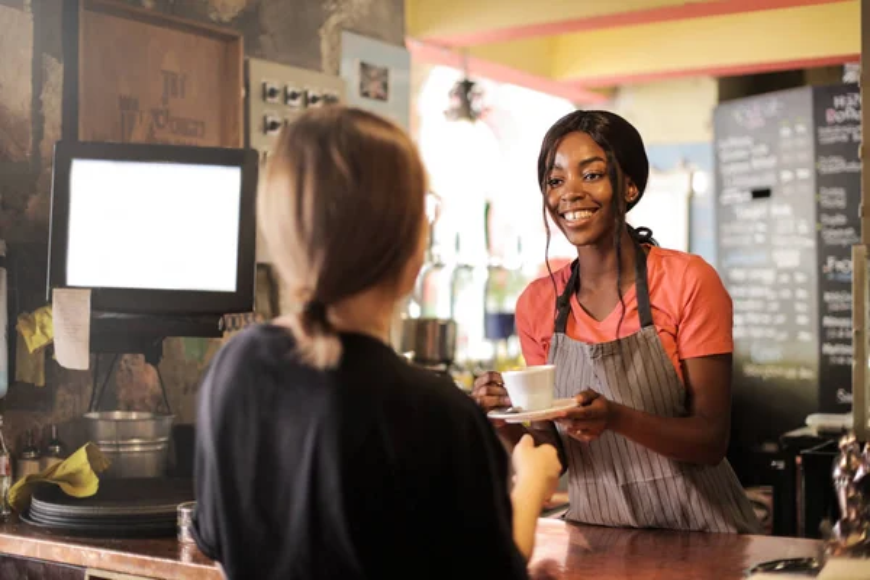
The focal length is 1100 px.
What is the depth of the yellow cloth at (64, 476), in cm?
224.0
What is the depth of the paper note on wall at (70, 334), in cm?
239.6
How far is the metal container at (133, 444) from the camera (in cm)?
247.5
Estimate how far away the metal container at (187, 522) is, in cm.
195.2
